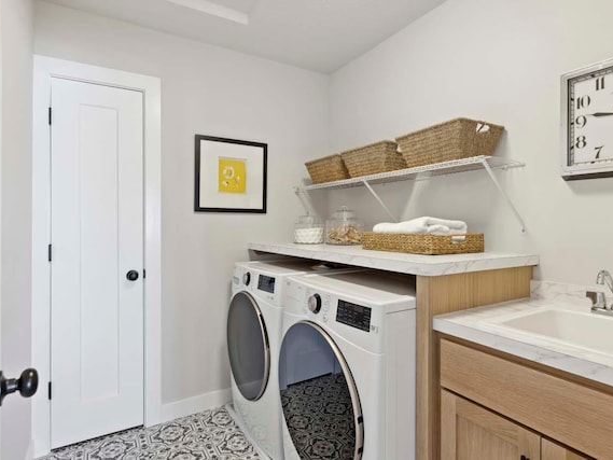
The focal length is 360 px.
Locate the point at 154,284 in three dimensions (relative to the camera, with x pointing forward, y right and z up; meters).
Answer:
(2.24, -0.94, -0.34)

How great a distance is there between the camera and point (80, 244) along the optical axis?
208 cm

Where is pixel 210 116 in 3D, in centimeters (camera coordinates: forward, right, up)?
(244, -64, 76)

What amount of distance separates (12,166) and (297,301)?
1.28m

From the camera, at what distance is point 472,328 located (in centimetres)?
113

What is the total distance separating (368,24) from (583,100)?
1276 mm

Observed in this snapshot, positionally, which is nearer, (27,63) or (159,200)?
(27,63)

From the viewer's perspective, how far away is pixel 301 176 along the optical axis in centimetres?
280

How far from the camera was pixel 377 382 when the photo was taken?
3.80 feet

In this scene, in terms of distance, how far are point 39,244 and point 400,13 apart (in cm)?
236

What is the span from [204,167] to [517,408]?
2103 millimetres

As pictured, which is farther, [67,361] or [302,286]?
[67,361]

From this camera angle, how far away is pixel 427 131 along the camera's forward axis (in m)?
1.69

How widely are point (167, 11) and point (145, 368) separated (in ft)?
6.91

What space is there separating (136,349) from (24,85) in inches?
60.2

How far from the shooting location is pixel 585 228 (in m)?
1.39

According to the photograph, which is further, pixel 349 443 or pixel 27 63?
pixel 27 63

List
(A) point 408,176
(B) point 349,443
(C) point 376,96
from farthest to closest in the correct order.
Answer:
1. (C) point 376,96
2. (A) point 408,176
3. (B) point 349,443

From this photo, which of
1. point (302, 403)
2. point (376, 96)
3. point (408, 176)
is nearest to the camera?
point (302, 403)

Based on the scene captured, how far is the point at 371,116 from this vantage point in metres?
2.47

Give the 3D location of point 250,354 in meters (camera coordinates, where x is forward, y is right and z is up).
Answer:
(1.97, -0.30, -0.68)

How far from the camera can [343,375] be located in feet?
4.17

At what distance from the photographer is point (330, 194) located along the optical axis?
2.89 m
